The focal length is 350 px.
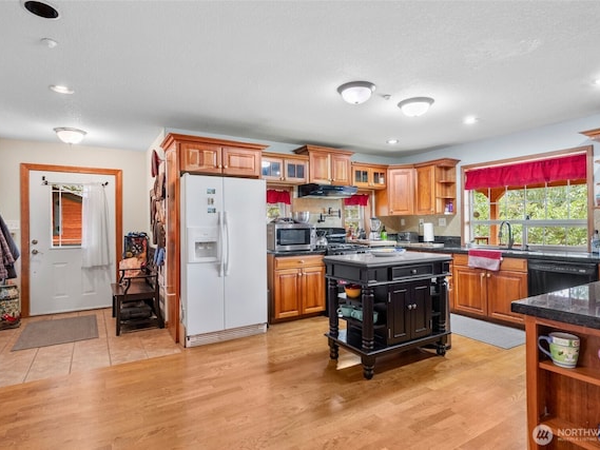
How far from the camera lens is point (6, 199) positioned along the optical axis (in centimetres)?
469

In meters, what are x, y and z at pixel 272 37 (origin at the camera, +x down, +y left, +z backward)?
(-1.20, 0.18, -2.23)

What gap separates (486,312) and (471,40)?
3.37 m

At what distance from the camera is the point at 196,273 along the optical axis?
11.9 ft

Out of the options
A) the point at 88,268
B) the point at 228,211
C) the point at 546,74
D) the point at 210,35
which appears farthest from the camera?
the point at 88,268

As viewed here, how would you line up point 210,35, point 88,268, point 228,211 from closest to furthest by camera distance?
1. point 210,35
2. point 228,211
3. point 88,268

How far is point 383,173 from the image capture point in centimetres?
600

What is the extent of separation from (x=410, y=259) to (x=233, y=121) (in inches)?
98.4

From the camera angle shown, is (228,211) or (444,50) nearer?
(444,50)

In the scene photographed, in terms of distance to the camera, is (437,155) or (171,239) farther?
(437,155)

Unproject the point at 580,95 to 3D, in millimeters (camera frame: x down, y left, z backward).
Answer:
(-1234, -2667, -3381)

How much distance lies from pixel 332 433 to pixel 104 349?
261 centimetres

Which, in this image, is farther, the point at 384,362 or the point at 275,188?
the point at 275,188

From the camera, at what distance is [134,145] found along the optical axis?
521 cm

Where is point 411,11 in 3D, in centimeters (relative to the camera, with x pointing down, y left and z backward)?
(-121, -63, -198)

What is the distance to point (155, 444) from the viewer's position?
2008mm

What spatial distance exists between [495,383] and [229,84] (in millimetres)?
3247

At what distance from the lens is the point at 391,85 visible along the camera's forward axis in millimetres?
3082

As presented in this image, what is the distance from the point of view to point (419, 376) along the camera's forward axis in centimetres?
289

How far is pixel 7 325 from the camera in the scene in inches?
166

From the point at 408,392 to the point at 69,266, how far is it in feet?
16.2

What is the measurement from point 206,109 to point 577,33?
3.04 meters

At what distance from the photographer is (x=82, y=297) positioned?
16.9ft
